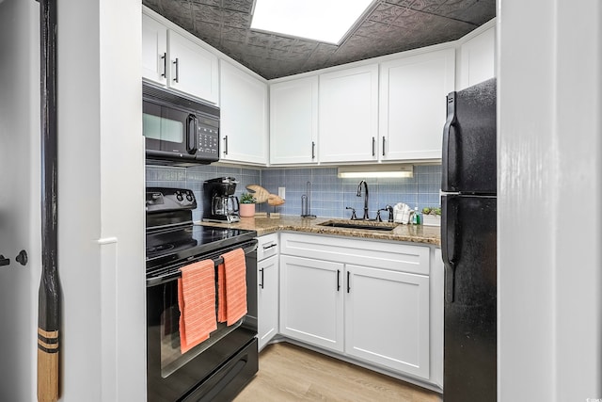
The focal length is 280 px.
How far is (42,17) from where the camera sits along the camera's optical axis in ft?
3.18

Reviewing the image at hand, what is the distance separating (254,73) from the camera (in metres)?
2.47

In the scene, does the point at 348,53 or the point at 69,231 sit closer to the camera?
the point at 69,231

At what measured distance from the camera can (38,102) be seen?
1006 millimetres

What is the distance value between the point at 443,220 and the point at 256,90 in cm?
198

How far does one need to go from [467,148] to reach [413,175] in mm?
1347

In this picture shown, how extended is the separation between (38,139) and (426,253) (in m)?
1.96

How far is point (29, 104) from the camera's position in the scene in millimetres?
1039

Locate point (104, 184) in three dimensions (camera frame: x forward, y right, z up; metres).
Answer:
(0.89, -0.63, 0.05)

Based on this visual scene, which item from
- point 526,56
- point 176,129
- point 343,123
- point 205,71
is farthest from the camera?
point 343,123

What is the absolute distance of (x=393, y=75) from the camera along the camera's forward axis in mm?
2162

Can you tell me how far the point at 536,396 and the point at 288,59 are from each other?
8.06ft

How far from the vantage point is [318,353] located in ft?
7.02

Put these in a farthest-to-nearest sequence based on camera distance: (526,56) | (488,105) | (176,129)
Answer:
(176,129) > (488,105) > (526,56)

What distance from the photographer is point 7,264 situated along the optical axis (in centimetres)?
112

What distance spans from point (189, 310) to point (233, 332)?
46 cm

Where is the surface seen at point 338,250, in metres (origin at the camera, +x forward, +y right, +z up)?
(2.01, 0.27, -0.36)

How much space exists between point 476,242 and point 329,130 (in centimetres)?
163

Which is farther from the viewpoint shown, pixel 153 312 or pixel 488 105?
pixel 153 312

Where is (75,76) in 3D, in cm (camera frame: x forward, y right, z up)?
(94, -76, 42)

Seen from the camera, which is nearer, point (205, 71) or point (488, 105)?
point (488, 105)

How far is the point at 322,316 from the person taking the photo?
2068 mm

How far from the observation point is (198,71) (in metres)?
1.93
